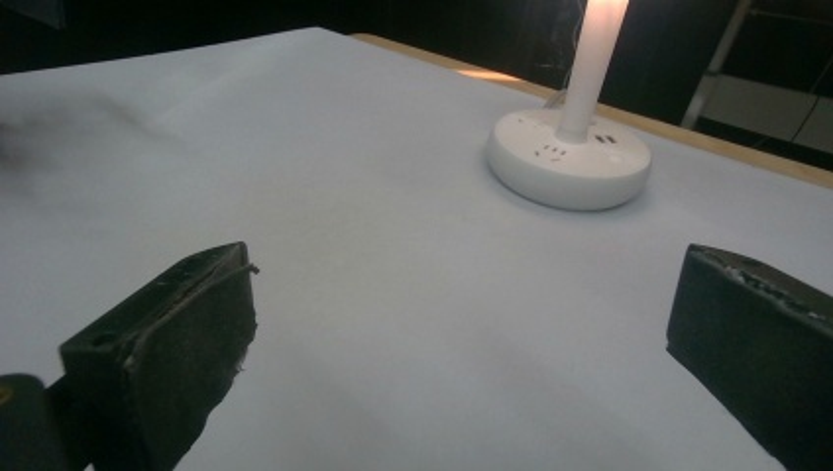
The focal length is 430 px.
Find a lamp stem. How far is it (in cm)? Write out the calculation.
Pixel: (580, 93)
Opposite edges: (574, 65), (606, 73)
Size in pixels = sqrt((606 - 574)^2 + (73 - 65)^2) = 33 px
True size ≈ 2.2 cm
Distance from the camera = focal length * true size / size in pixels = 430 * 2.2 / 33 = 28.7 cm
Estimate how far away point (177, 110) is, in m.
0.39
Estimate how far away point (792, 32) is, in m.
1.40
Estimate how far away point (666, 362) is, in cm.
20.0
